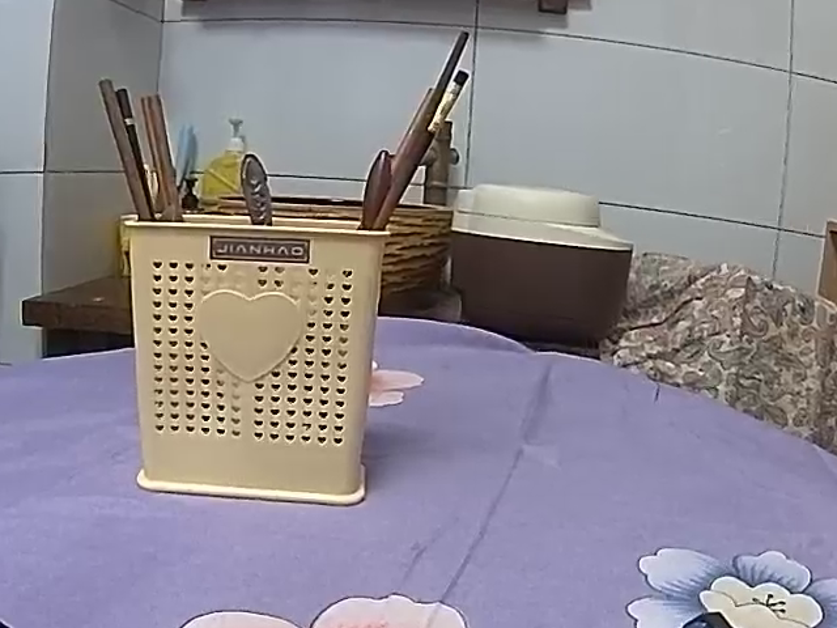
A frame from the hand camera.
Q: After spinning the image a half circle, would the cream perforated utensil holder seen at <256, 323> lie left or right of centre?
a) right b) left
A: a) right
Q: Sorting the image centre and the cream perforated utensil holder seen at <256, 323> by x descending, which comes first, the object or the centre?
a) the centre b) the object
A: a) the centre
